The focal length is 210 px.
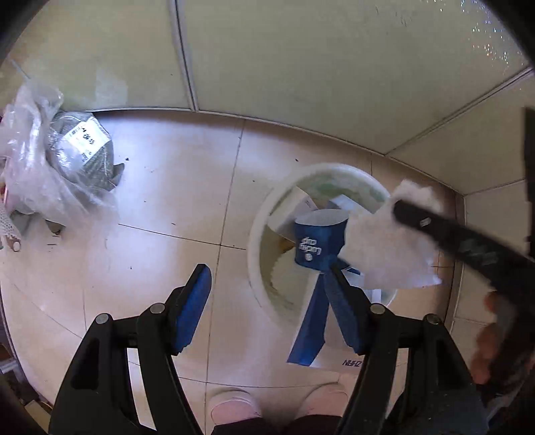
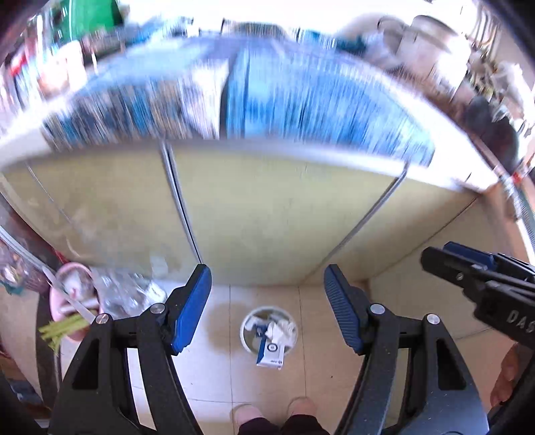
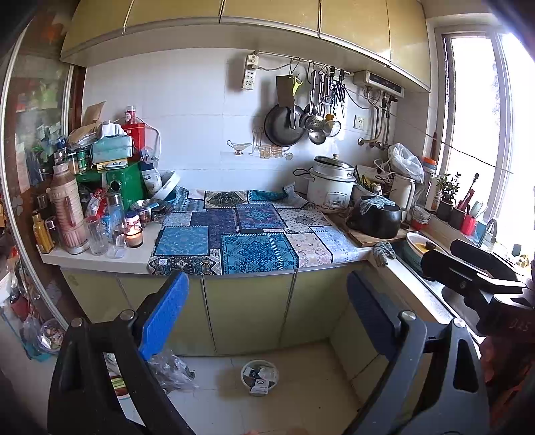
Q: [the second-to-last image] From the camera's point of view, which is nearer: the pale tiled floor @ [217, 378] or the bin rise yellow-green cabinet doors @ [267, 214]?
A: The bin rise yellow-green cabinet doors.
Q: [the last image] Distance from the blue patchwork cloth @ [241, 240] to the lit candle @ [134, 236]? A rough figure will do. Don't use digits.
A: Sixteen inches.
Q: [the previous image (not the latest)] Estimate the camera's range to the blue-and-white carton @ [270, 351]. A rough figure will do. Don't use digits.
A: Twenty inches.
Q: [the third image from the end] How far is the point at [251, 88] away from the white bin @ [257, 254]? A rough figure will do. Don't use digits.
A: Eight inches.
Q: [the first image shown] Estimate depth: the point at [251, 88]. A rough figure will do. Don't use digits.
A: Nine inches.
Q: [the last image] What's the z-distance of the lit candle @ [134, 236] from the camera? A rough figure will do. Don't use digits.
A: Twenty-five inches.
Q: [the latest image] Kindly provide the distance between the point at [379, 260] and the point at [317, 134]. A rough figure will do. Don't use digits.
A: Twenty-eight inches.
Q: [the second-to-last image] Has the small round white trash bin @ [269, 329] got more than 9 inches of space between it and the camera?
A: Yep.
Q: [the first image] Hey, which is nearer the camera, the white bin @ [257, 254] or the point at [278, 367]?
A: The white bin @ [257, 254].
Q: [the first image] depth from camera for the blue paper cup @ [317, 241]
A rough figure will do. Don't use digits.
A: Seven inches.
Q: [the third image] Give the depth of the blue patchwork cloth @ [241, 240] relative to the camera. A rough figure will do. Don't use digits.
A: Thirty inches.
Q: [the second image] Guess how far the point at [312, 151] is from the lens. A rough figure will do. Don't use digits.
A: Nine inches.
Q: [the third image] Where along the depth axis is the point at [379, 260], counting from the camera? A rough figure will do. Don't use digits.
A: Twenty-eight inches.
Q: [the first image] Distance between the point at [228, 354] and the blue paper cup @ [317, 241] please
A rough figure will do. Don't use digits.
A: Twelve inches.
